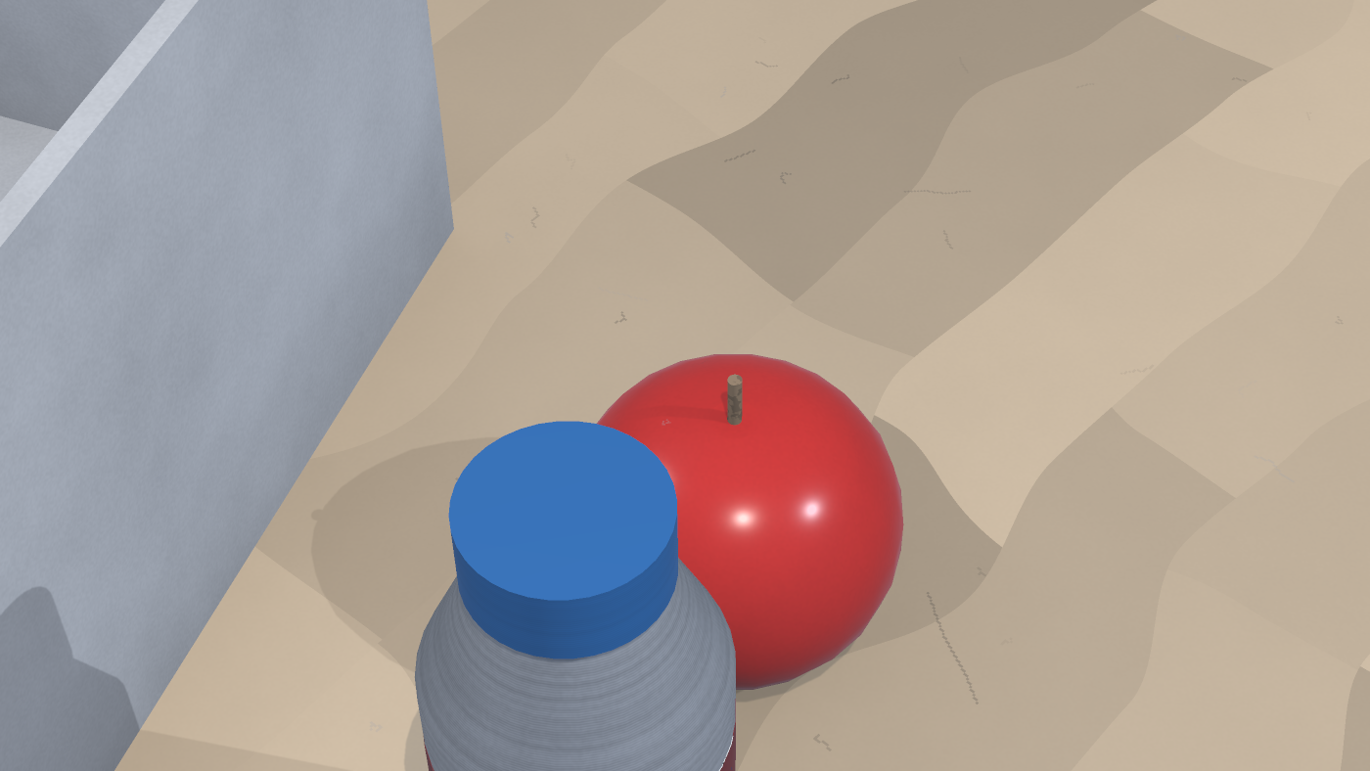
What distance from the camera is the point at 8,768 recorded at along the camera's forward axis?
37.9 centimetres

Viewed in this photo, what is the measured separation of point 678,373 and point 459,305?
0.096 meters

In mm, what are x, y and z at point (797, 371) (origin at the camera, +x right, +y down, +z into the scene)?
(20, -2, 411)

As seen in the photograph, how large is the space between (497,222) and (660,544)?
218 mm

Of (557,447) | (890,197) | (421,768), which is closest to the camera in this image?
(557,447)

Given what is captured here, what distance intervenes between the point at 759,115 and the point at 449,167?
0.235ft

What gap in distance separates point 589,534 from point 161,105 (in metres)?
0.116

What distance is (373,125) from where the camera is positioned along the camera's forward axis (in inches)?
17.75

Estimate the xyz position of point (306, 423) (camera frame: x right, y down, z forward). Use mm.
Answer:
(-74, 7, 458)

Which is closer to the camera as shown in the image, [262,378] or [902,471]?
[262,378]

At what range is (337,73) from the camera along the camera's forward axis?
1.407 feet

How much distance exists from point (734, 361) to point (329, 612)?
0.308 feet

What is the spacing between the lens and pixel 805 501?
0.391m

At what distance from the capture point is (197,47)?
0.375m

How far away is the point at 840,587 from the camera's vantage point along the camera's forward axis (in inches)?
15.55

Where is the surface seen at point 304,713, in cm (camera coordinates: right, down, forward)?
(-6.9, 6.0, 42.4)

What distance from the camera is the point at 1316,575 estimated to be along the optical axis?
1.453 ft

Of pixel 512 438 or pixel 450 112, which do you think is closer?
pixel 512 438

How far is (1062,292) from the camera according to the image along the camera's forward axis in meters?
0.493

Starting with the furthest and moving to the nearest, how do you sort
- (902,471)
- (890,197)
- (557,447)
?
(890,197) > (902,471) > (557,447)

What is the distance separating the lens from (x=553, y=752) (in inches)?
12.35

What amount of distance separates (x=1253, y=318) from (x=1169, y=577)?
0.237 feet

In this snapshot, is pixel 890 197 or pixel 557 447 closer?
pixel 557 447
